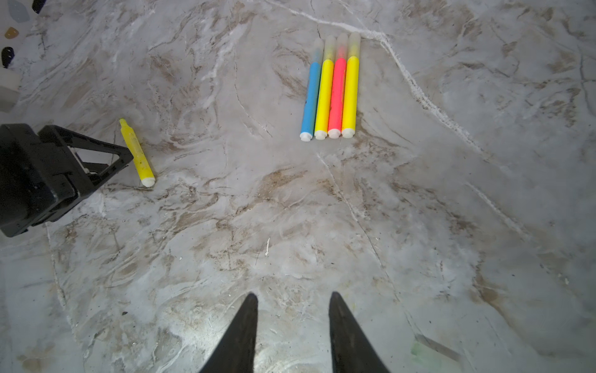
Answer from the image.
If a printer prints this photo starting from its bottom edge, which of the translucent pen cap at (354, 36) or the yellow marker pen at (147, 179) gets printed first? Answer: The yellow marker pen.
Which direction, left or right, in the image should the yellow marker pen at (147, 179) be carried to place it onto the frosted cap at (330, 42)? Answer: Right.
Suppose the image is cut in two down the middle and only the left piece is saved. Is the yellow marker pen at (147, 179) in the saved piece? Answer: Yes.
